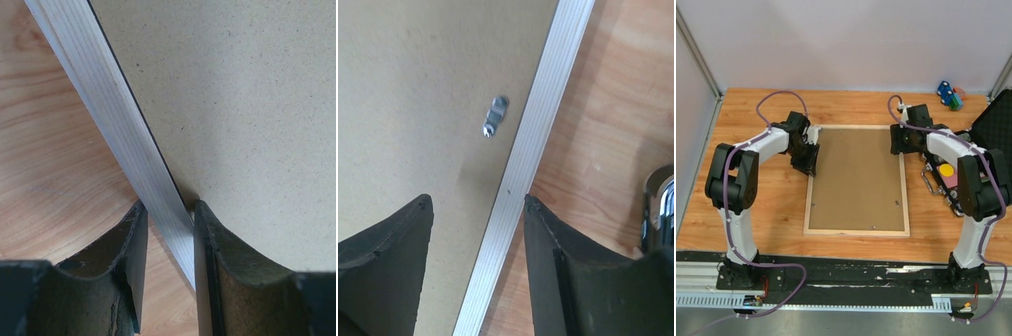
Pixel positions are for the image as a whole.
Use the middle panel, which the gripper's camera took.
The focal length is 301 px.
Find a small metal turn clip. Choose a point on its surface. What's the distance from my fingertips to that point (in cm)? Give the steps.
Where the fingertips would meet: pixel (474, 202), depth ≈ 14.9 cm
Small metal turn clip: pixel (495, 115), depth ≈ 16.5 cm
Forward = object depth − fingertip depth = 16.5 − 14.9 = 1.6 cm
Right of the fingertips ≈ 1.1 cm
Down from the fingertips ≈ -4.6 cm
Straight-line distance = √(forward² + right² + down²) = √(1.6² + 1.1² + (-4.6)²) = 5.0 cm
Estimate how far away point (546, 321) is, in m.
0.083
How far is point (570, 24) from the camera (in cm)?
14.4
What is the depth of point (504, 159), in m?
0.173
